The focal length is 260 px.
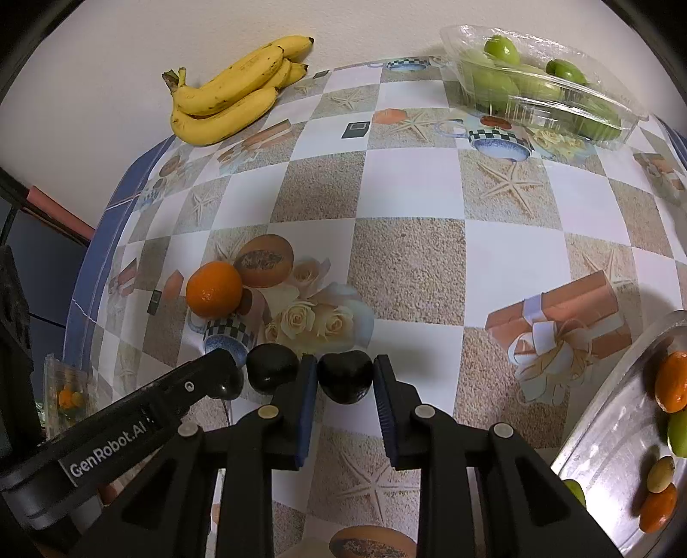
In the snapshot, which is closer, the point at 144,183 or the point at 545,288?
the point at 545,288

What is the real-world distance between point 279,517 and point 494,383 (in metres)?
0.149

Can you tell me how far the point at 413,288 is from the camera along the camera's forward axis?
0.137 meters

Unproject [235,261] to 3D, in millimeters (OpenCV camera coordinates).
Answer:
(-80, -26, 186)

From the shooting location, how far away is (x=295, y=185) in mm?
187

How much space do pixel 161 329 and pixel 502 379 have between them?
25.9 cm

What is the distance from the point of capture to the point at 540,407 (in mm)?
96

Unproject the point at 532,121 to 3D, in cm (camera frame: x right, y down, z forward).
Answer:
(15.8, -14.5, 13.9)

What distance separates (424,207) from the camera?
5.78 inches

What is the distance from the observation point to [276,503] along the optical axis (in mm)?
121

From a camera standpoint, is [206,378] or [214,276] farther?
[214,276]

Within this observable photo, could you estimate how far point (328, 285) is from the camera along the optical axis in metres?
0.154

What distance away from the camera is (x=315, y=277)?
0.520 ft

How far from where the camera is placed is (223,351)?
137mm

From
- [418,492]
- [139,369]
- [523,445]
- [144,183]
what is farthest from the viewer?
[144,183]

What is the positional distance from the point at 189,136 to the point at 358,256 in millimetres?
302

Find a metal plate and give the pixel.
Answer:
(610, 434)

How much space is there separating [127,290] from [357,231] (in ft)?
0.934
